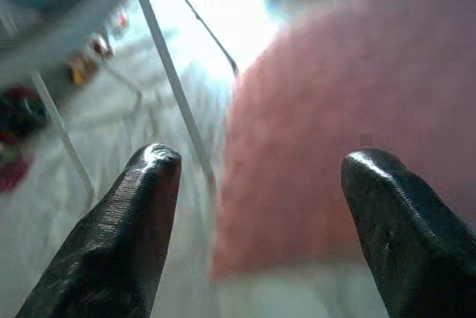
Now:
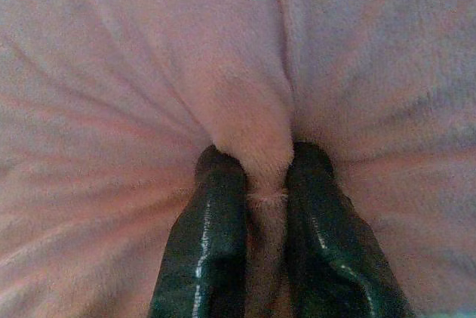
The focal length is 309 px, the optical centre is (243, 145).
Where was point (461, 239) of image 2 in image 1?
out of view
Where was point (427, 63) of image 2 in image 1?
out of view
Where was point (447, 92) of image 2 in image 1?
out of view
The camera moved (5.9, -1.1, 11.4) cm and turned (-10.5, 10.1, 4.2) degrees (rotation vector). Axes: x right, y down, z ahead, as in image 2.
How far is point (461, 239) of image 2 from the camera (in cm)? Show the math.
Same point in image 1: out of view, so can't triangulate
Depth by eye: about 7.4 cm
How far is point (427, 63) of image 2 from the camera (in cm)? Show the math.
Same point in image 1: out of view, so can't triangulate
Depth by eye: about 7.2 cm
